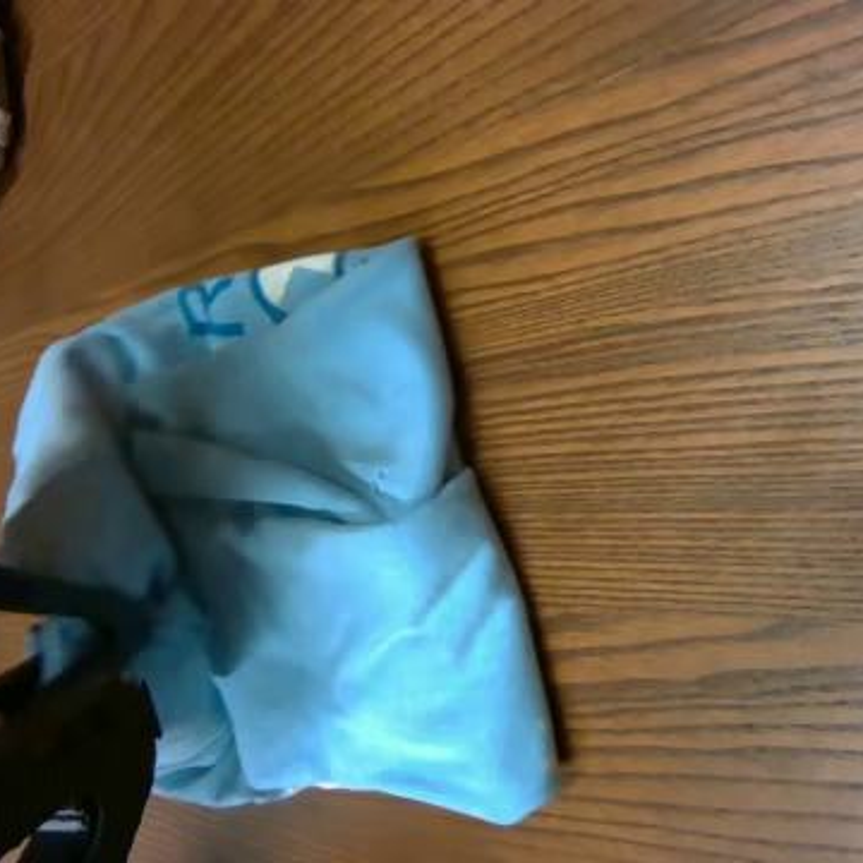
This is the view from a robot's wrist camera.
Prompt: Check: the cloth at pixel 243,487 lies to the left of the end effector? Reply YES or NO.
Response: YES

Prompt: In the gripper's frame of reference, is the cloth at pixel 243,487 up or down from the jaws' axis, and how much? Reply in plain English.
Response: The gripper's vertical error to the cloth at pixel 243,487, expressed in its own frame, is 6.4 centimeters down.

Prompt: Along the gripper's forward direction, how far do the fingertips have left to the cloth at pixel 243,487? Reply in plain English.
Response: The approach-axis offset between the TCP and the cloth at pixel 243,487 is 17.3 centimeters.

